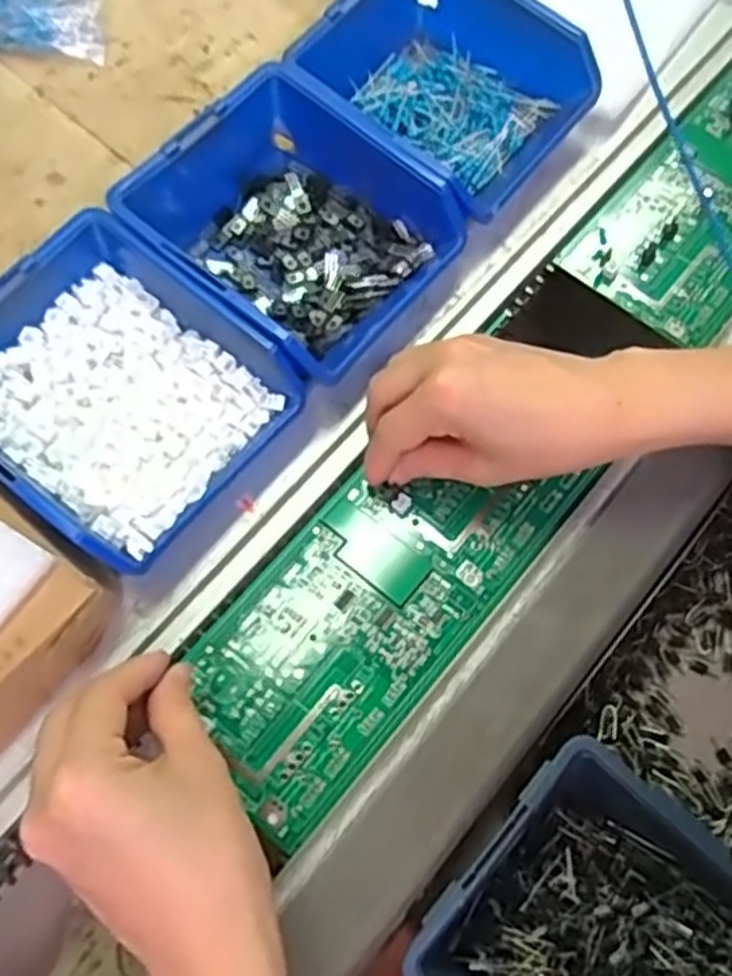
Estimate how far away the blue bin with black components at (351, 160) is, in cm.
41.4
